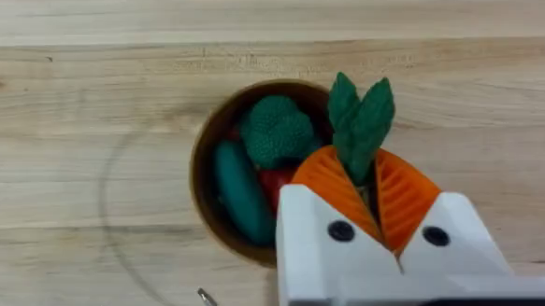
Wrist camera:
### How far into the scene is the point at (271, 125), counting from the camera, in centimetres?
28 centimetres.

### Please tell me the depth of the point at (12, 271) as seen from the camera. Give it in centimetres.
31 centimetres.

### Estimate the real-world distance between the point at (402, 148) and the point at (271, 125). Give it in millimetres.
140 millimetres.

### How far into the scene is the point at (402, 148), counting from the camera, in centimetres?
33 centimetres.

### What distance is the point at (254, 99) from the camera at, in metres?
0.29 metres.

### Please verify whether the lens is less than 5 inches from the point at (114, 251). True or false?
False.

